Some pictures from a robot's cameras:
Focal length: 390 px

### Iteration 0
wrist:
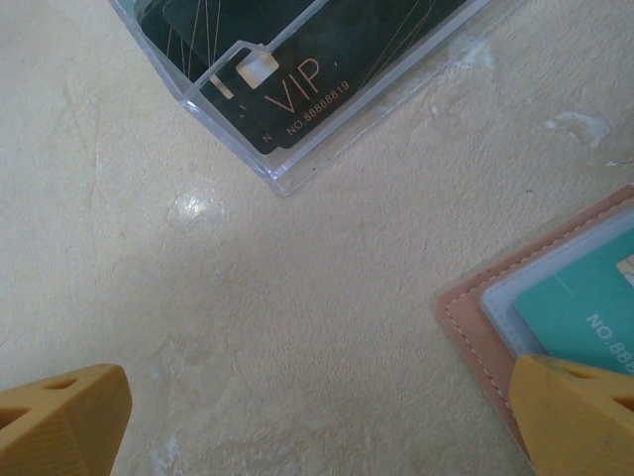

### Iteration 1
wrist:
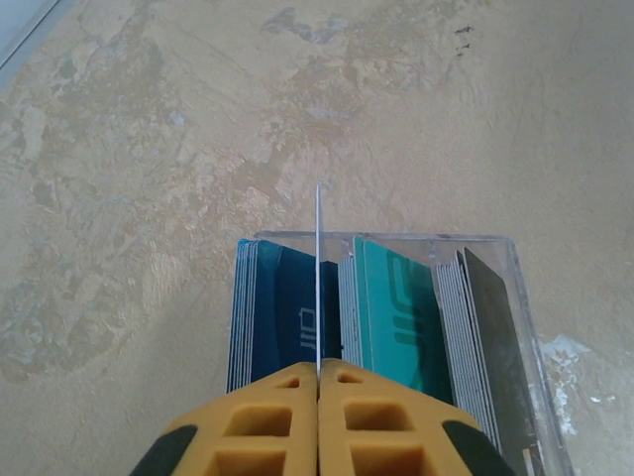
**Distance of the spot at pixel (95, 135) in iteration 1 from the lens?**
Around 26.4 cm

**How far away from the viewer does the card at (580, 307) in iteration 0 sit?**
Around 9.1 cm


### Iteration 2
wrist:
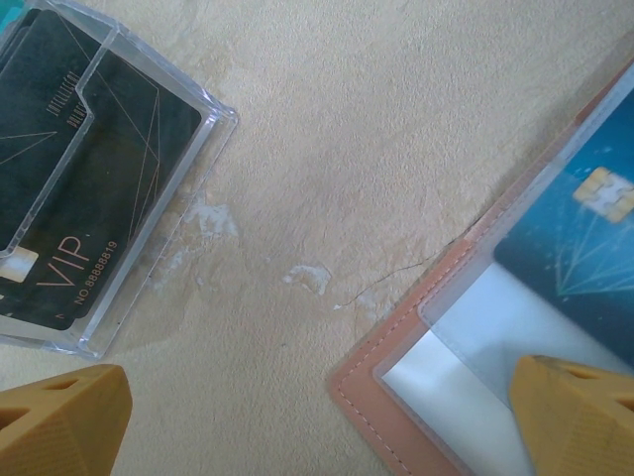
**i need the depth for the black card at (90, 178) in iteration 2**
Around 12.5 cm

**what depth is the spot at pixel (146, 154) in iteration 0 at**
Around 17.3 cm

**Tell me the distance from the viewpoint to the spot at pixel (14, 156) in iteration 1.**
Around 26.4 cm

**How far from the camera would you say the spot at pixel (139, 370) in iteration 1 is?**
Around 19.1 cm

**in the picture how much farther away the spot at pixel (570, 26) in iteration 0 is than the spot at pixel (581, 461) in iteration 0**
Around 4.2 cm

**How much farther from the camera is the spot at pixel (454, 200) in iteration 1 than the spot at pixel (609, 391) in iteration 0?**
14.1 cm

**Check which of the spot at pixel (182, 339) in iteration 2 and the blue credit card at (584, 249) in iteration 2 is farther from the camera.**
The spot at pixel (182, 339) in iteration 2

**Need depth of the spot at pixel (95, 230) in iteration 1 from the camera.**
Around 23.0 cm

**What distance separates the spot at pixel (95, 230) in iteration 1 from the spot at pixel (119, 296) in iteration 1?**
Around 4.8 cm

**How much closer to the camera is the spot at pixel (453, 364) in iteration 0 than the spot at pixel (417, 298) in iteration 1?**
4.3 cm

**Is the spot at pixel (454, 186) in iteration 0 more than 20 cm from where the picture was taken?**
Nope

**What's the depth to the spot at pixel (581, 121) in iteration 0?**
Around 10.7 cm

